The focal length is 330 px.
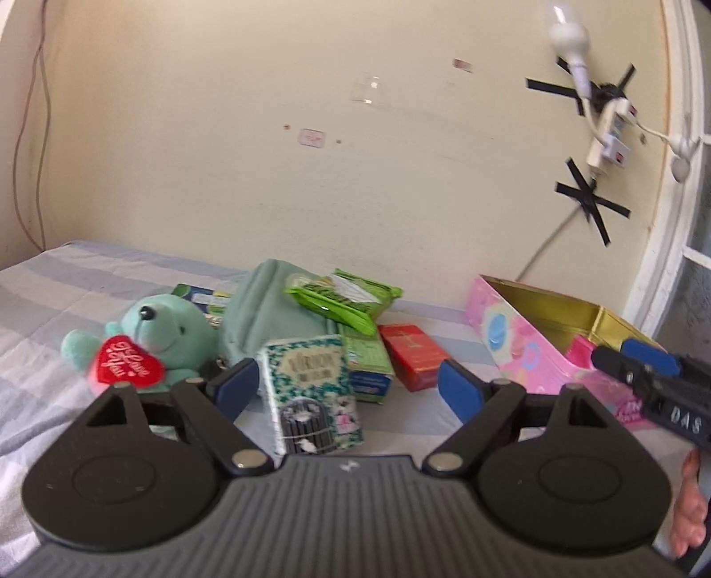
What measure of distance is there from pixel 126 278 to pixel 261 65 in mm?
358

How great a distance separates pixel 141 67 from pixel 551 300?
0.820m

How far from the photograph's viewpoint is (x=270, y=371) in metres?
0.198

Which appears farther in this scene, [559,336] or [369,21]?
[559,336]

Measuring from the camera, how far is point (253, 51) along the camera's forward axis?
0.388 metres

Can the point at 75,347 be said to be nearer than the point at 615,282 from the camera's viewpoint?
Yes

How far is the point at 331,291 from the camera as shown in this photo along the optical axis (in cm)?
33.3

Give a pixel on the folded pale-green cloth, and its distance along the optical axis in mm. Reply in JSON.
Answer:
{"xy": [267, 311], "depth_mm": 277}

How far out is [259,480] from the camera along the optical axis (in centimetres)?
5.3

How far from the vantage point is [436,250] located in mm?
515

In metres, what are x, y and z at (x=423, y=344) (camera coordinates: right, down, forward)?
(0.080, 0.061, 0.335)

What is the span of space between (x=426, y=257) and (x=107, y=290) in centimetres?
46.7

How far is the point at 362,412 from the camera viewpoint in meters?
0.254

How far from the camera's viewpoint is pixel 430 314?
1.615 ft

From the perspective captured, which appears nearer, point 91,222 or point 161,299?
point 161,299

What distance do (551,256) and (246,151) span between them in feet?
1.805

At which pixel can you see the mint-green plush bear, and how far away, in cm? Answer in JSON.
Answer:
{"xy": [153, 338], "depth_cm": 18.5}

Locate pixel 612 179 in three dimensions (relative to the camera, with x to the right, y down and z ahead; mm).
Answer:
(527, -211, 474)

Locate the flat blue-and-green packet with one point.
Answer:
(198, 297)

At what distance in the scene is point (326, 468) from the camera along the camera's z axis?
0.058 metres
